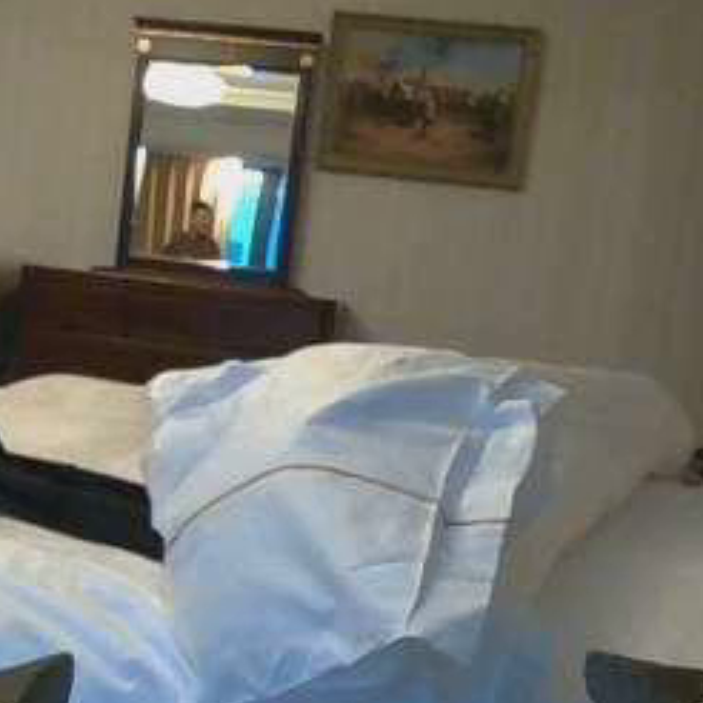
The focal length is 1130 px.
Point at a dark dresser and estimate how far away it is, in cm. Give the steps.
Position in the image: (110, 324)
Edge pixels: (20, 320), (331, 335)
Span in pixels = √((331 - 20)² + (335 - 320)²) = 311 px
Physical span ≈ 112.4 cm
Depth = focal length × physical span / span in pixels = 1130 × 112.4 / 311 = 408.4 cm
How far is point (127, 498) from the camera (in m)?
1.265
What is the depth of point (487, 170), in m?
4.313
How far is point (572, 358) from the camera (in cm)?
433.1
